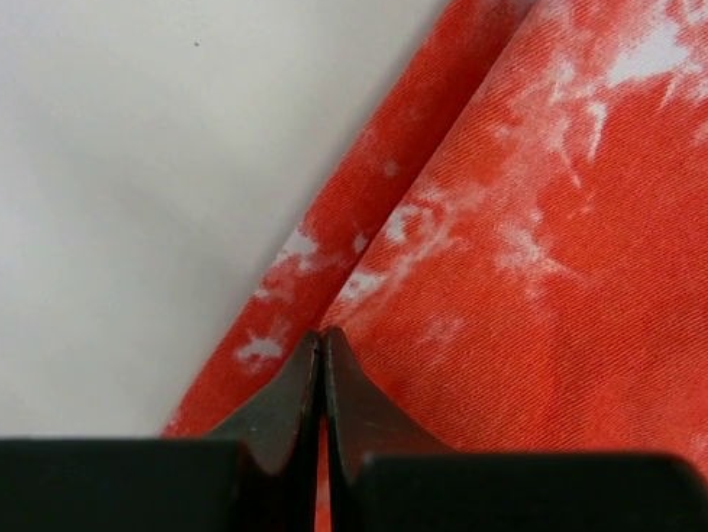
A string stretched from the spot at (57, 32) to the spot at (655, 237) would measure 185 mm.
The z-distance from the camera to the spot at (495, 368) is 150 mm.
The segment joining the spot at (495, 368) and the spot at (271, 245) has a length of 75 mm.
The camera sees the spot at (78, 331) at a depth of 182 mm.
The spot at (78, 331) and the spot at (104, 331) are 9 mm apart.
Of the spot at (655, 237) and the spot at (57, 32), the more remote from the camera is the spot at (57, 32).
